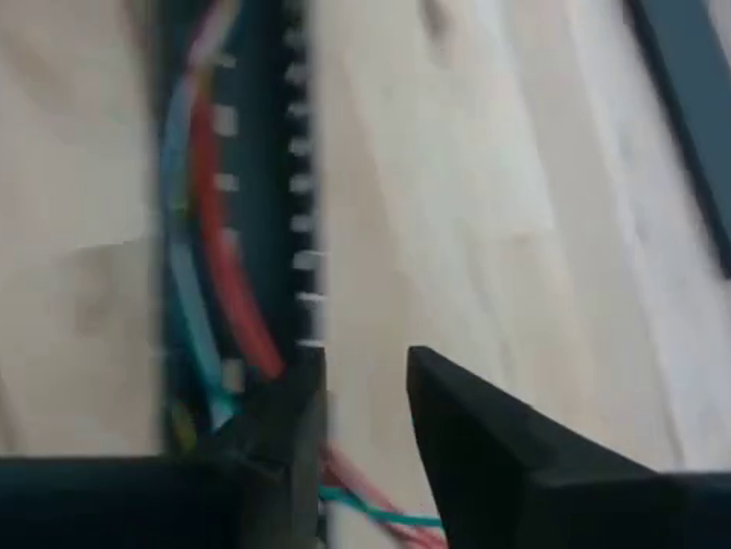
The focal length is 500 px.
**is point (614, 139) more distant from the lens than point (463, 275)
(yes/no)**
yes

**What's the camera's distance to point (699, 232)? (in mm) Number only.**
287

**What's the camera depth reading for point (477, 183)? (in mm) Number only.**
235

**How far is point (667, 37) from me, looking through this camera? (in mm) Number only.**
283

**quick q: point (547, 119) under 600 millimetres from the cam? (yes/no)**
yes

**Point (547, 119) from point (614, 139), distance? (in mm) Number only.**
43

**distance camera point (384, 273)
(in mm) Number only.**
212

